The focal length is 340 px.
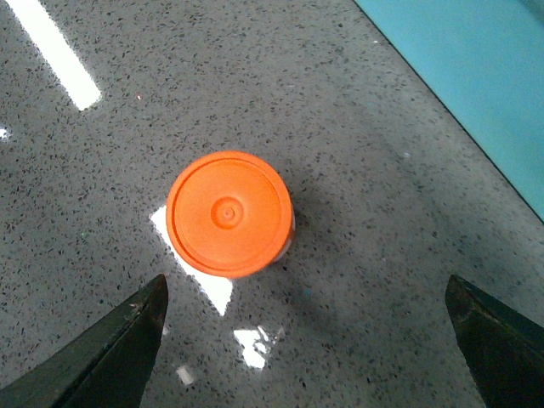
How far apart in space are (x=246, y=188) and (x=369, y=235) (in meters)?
0.098

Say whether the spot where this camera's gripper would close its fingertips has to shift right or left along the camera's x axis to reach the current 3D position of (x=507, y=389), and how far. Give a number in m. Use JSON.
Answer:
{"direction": "right", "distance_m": 0.046}

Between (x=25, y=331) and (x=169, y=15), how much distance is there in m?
0.215

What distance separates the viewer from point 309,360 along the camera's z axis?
0.603ft

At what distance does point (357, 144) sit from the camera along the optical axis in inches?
7.84

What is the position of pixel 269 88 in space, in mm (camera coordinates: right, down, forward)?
(-2, -73, 208)

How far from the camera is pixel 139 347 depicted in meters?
0.081

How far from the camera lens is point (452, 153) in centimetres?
19.4

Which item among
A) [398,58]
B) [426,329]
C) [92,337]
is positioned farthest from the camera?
[398,58]

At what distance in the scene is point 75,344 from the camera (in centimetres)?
6.9

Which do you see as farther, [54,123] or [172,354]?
[54,123]

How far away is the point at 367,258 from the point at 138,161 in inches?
5.82

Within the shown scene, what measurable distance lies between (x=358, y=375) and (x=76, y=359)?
155mm

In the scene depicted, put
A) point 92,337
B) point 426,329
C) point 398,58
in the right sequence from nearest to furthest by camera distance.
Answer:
point 92,337 → point 426,329 → point 398,58

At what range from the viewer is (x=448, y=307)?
3.95 inches

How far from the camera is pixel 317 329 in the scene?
18.6 cm

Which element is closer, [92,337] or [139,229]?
[92,337]

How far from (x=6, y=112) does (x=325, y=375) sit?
0.256m

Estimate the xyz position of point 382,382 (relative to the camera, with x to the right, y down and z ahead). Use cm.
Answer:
(5.8, 9.3, 17.9)

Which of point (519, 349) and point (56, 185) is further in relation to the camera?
point (56, 185)

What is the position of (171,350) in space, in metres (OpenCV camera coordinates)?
(-0.057, 0.080, 0.190)

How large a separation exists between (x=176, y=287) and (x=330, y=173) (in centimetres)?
11.1

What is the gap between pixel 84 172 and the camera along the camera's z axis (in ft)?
0.684

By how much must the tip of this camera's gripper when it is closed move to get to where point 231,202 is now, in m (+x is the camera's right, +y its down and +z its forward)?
(-0.022, -0.024, 0.020)

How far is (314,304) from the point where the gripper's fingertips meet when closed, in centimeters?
9.4

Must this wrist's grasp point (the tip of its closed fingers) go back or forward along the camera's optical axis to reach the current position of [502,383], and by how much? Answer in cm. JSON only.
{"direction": "back", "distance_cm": 2.1}

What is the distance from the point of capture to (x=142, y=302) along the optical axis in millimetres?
83
